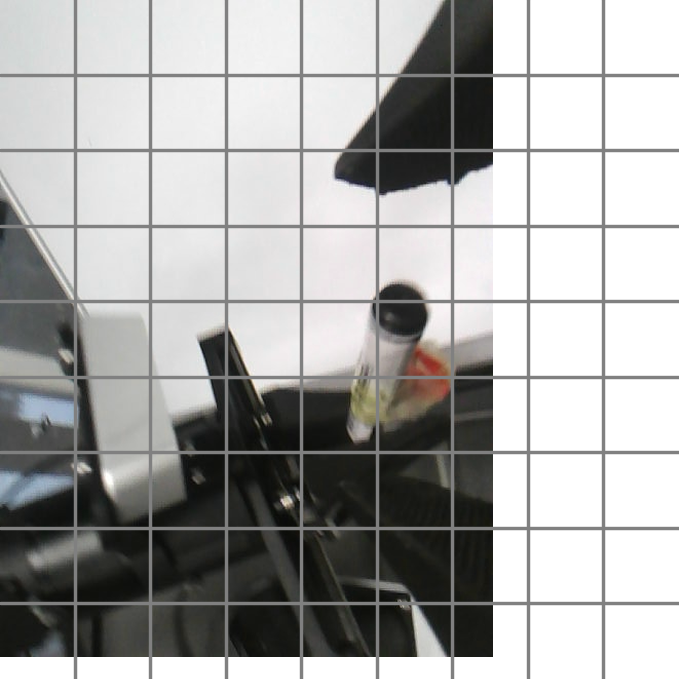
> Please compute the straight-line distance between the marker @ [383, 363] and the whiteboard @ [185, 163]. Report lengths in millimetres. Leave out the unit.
322
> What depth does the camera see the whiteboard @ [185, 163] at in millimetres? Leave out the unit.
443
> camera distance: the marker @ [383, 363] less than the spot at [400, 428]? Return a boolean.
True
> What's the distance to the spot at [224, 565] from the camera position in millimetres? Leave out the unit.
215
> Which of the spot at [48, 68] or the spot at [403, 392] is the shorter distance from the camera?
spot at [403, 392]
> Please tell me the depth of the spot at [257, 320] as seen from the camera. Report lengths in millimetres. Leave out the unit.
475
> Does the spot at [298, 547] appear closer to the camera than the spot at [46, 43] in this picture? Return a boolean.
True
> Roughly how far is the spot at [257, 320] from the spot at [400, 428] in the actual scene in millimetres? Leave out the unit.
270
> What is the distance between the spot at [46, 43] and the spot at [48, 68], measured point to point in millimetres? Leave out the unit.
21
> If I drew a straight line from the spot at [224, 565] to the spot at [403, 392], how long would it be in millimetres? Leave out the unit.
105
